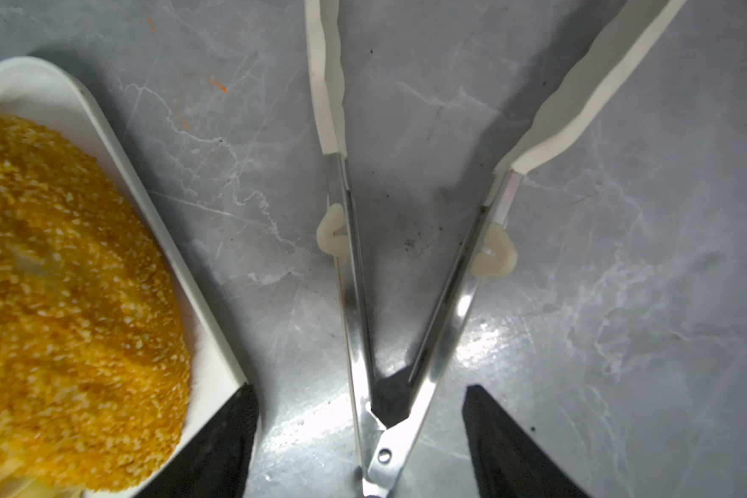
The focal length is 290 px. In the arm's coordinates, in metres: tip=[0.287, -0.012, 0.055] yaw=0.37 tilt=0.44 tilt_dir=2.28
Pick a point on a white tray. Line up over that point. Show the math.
White tray: pixel (26, 87)
Spot straight below the gripper: (365, 359)
Error right in the picture ≈ -0.166 m
Error up in the picture ≈ 0.117 m
Picture right, in the arm's axes = (cos(yaw), sin(yaw)) = (cos(0.37), sin(0.37)) = (0.932, 0.362)
Picture up, in the arm's axes = (-sin(yaw), cos(yaw)) = (-0.362, 0.932)
Move = error right × picture right + error up × picture up = -0.166 × (0.932, 0.362) + 0.117 × (-0.362, 0.932) = (-0.197, 0.049) m
Goal = tip + move = (0.287, -0.012) + (-0.197, 0.049) = (0.090, 0.037) m
Distance to move = √((-0.197)² + 0.049²) = 0.203 m
Lined up before moving (within 0.02 m)? 0.203 ≥ 0.02, so no
